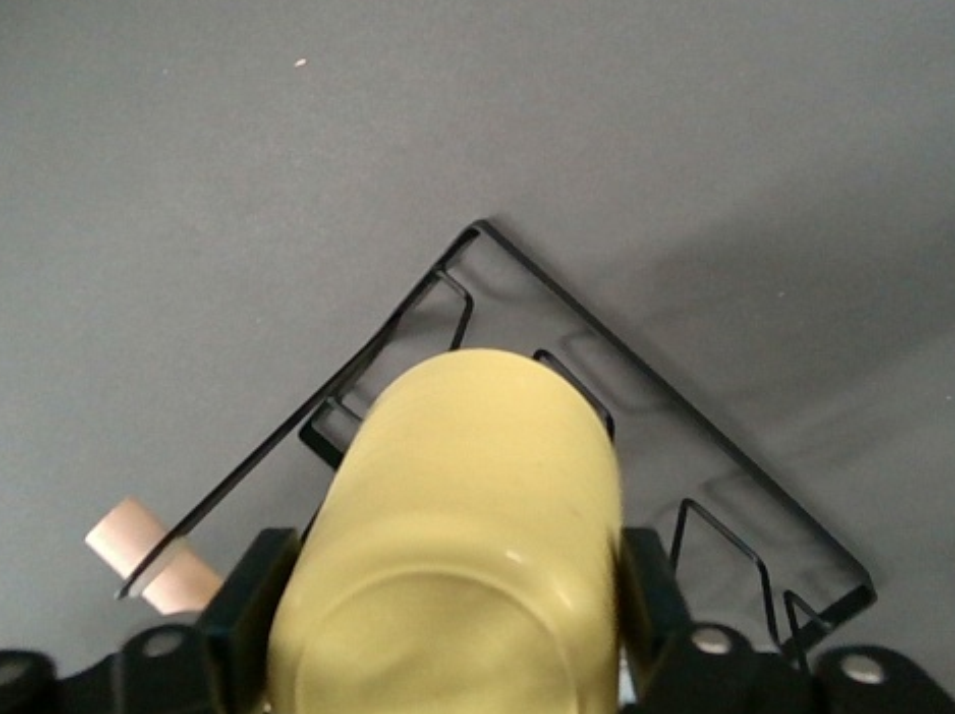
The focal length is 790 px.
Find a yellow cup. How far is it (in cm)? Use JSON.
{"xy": [444, 645], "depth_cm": 11.7}
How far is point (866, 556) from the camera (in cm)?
32.6
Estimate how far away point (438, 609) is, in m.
0.117
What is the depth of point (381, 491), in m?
0.133
